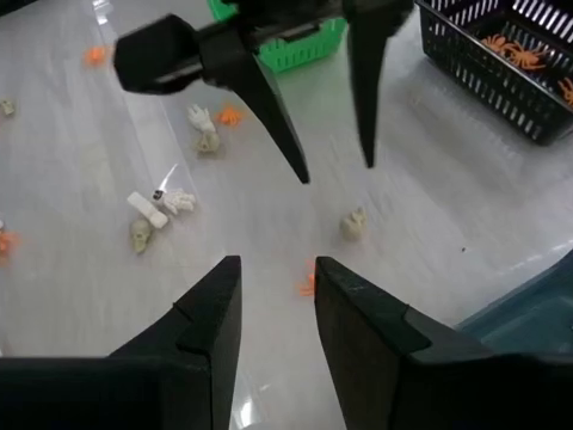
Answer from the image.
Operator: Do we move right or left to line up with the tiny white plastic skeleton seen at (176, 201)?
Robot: left
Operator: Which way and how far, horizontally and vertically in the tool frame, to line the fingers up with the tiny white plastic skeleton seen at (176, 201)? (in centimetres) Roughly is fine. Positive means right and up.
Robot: [-7, -4]
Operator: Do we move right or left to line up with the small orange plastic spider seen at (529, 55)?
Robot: right
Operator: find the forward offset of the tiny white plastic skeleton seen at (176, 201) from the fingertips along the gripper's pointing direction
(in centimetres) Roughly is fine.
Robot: 19
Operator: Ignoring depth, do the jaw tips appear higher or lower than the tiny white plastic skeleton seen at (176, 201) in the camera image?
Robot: lower
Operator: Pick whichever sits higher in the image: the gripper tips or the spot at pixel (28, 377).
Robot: the gripper tips
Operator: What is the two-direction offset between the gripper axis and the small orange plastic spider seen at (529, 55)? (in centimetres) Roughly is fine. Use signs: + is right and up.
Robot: [21, 7]
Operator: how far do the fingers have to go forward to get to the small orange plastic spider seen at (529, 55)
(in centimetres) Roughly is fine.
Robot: 24
